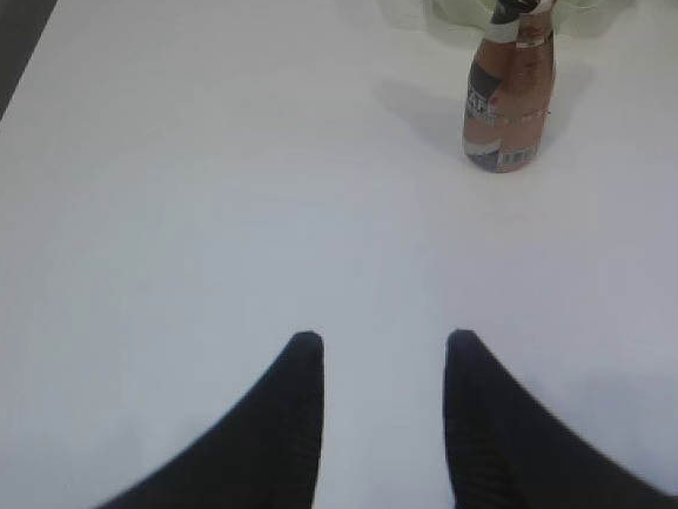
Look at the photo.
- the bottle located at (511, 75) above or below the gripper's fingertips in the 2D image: above
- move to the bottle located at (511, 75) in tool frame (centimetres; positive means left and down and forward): -8, -3, +28
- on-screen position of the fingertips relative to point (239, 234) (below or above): below
